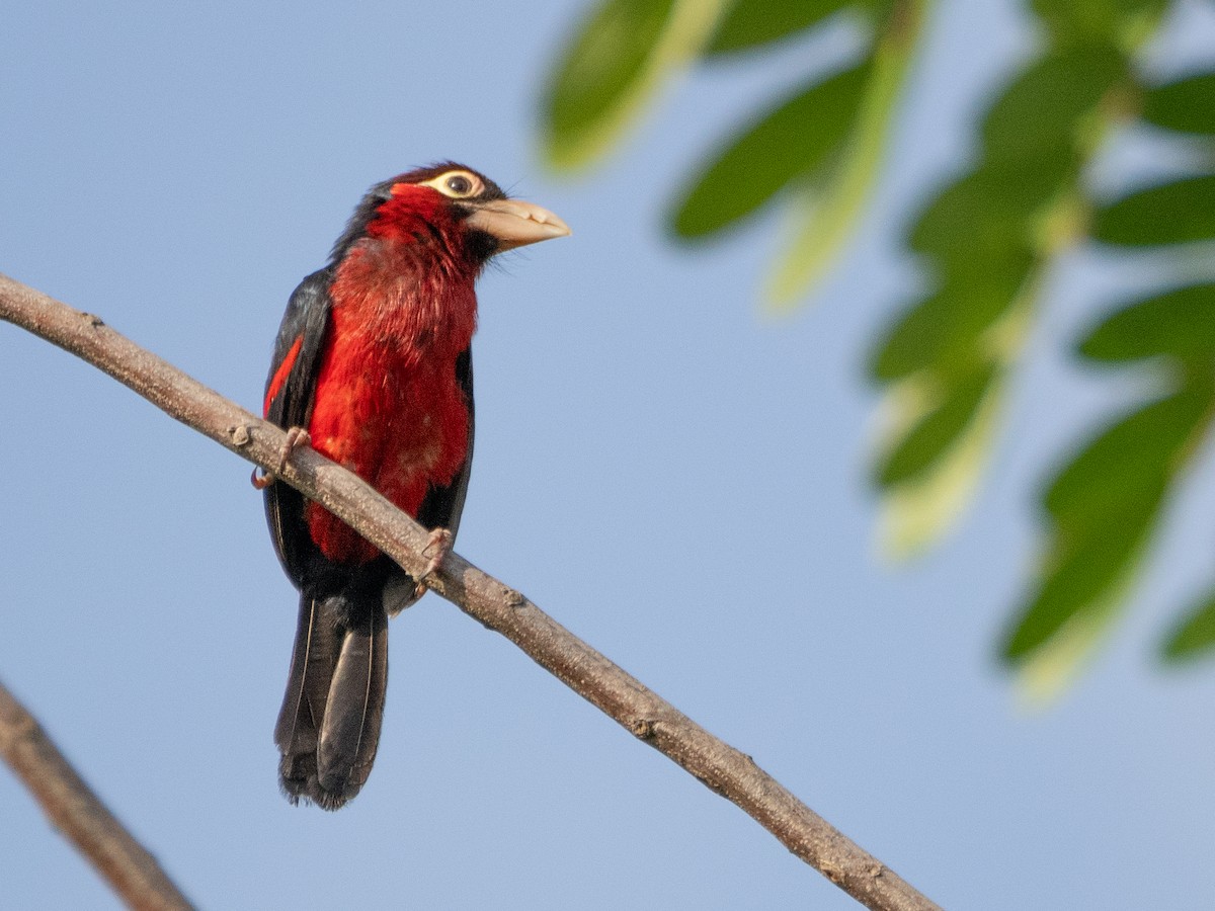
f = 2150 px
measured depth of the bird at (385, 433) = 66.6 centimeters
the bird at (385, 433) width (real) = 6.5 centimeters
